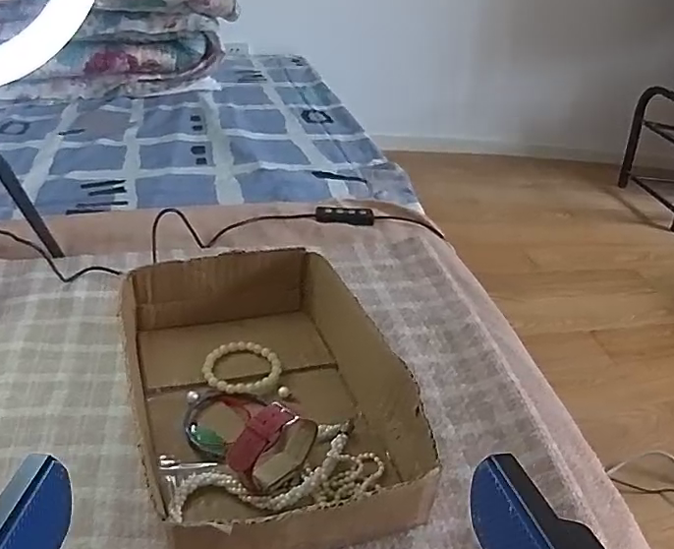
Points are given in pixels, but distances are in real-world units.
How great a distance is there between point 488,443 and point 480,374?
73mm

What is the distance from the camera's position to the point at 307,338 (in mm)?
509

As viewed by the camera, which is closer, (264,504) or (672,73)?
(264,504)

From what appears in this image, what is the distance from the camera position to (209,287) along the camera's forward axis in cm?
50.6

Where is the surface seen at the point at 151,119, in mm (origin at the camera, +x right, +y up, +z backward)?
(-339, 291, -1064)

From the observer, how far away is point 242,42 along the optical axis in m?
1.650

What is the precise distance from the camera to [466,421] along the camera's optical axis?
1.445 ft

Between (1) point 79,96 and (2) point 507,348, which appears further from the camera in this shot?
(1) point 79,96

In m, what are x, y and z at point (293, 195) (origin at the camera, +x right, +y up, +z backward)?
(-0.058, 0.106, -0.809)

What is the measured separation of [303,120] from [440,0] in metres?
0.867

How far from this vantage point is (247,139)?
0.990 m

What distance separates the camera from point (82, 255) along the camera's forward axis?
60.3cm

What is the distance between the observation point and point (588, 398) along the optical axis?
978 mm

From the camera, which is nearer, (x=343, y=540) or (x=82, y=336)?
(x=343, y=540)

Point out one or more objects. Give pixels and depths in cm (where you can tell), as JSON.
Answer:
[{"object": "shallow cardboard box", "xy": [283, 545], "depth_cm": 30.9}, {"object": "long pearl necklace", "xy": [332, 481]}, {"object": "cream bead bracelet", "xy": [244, 367]}, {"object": "red watch strap", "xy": [268, 432], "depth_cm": 33.7}]

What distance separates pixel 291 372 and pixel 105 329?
0.565 ft

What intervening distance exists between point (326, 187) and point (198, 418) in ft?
1.596

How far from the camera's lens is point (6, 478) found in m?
0.349
